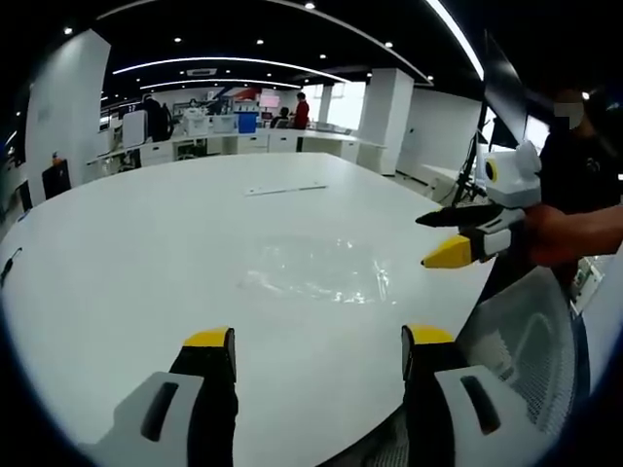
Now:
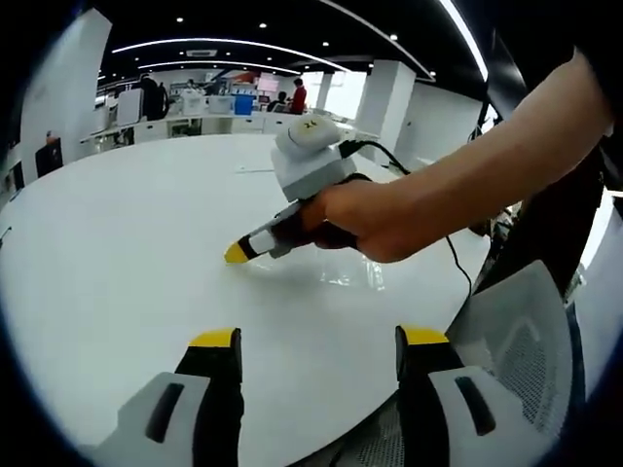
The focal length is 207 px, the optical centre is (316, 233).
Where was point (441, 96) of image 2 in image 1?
[440, 100]
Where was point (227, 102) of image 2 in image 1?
[230, 121]
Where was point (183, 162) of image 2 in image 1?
[192, 186]
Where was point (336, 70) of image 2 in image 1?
[335, 82]
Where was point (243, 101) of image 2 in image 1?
[247, 119]
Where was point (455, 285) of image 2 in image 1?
[463, 293]
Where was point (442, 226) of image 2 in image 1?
moved
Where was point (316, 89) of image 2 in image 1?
[318, 102]
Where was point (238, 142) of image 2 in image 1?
[247, 163]
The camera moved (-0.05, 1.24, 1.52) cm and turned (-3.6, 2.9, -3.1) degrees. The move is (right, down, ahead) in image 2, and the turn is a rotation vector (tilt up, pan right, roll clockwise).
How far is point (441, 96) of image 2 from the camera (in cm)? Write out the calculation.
Same point in image 1: (440, 100)
Lens distortion: too large to triangulate
Estimated depth ≈ 358.5 cm
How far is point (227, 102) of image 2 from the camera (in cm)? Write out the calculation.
Same point in image 1: (230, 121)
Lens distortion: too large to triangulate
Estimated depth ≈ 207.9 cm
